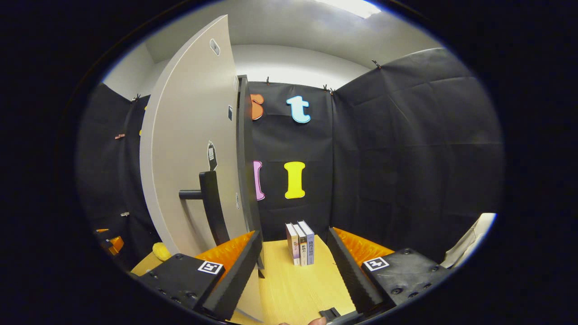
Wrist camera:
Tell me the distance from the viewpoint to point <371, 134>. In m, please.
0.712
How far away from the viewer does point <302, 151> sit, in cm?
102.3
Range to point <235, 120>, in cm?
37.3
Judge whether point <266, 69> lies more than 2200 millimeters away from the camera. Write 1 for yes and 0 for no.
0
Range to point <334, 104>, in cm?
103.6
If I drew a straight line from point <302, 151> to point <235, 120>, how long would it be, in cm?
69.5
